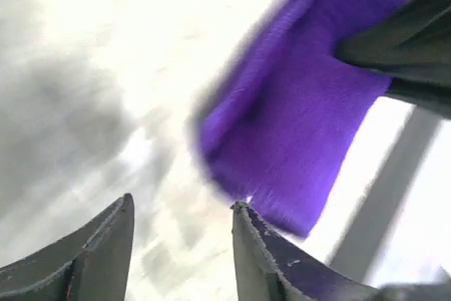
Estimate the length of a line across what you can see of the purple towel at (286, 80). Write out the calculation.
Actual size ≈ 7.5 cm
Edges: (241, 57), (362, 121)
Apparent size = √((362 - 241)² + (121 - 57)²) = 137 px
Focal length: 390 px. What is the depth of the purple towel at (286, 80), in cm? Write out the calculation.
Distance = focal length · actual size / apparent size = 390 · 7.5 / 137 = 21.4 cm
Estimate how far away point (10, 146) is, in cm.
14.9
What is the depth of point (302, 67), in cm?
20.7
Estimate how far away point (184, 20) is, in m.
0.19
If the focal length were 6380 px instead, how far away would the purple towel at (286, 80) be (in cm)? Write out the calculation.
Distance = focal length · actual size / apparent size = 6380 · 7.5 / 137 = 349.3 cm
